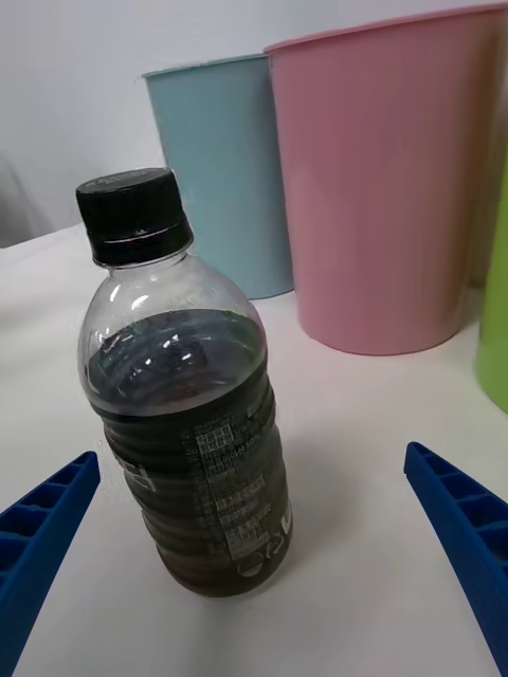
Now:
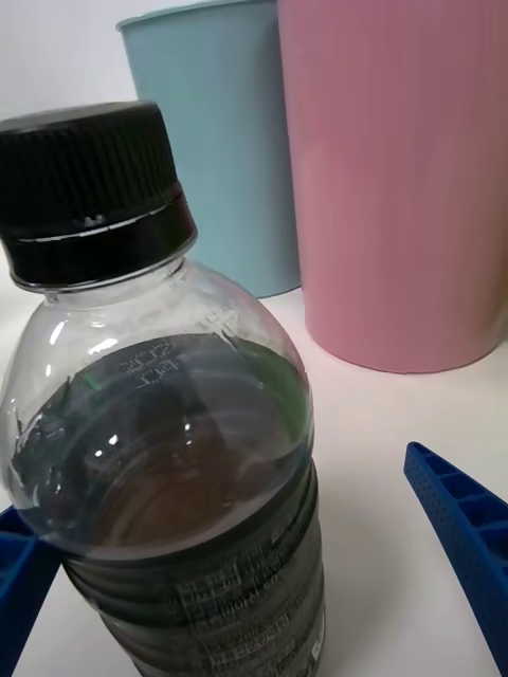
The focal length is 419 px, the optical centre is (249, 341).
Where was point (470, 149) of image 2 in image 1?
[414, 176]
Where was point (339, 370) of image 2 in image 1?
[323, 354]
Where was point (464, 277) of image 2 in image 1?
[419, 275]
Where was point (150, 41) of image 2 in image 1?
[169, 89]
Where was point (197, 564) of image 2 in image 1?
[208, 422]
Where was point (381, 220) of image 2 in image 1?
[351, 230]
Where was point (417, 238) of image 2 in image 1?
[379, 244]
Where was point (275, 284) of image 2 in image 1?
[273, 286]
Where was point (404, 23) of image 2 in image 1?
[358, 88]
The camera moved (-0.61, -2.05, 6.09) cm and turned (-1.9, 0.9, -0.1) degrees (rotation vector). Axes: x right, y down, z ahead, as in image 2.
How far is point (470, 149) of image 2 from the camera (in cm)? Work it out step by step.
Match in image 1: (414, 176)
Lens distortion: small
Without the rotation = (414, 176) rotated by (1.9, -0.9, 0.1) degrees = (409, 161)
Disparity in x = 409 - 470 = -61 px
Pixels from centre = 409 - 249 = 160 px
Depth = (focal length * move right - pixels from centre * move ahead) / disparity = (419 * (-0.61) - 160 * 6.09) / (-61) = (-255.59 - 974.4) / (-61) = -1229.99 / (-61) = 20.2 cm
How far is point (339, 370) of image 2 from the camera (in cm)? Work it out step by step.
Match in image 1: (323, 354)
Lens distortion: small
Without the rotation = (323, 354) rotated by (1.9, -0.9, 0.1) degrees = (316, 340)
Disparity in y = 340 - 370 = -30 px
Pixels from centre = 340 - 341 = -1 px
Depth = (focal length * move down - pixels from centre * move ahead) / disparity = (419 * (-2.05) - (-1) * 6.09) / (-30) = (-858.95 - (-6.09)) / (-30) = -852.86 / (-30) = 28.4 cm
